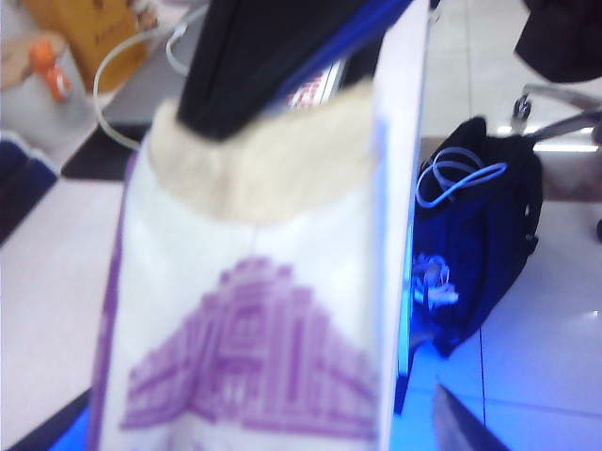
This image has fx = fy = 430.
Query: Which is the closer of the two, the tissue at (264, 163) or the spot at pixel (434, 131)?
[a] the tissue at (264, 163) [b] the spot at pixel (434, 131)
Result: [a] the tissue at (264, 163)
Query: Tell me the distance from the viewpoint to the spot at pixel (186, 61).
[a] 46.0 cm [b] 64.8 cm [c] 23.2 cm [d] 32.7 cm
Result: [a] 46.0 cm
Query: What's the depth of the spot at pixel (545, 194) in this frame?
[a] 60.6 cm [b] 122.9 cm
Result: [b] 122.9 cm
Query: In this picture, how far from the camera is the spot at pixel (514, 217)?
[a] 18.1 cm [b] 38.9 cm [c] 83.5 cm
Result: [c] 83.5 cm
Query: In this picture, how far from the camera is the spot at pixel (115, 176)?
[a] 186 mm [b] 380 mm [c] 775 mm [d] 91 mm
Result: [b] 380 mm
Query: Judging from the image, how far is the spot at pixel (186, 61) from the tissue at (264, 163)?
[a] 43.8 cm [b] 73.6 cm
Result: [a] 43.8 cm
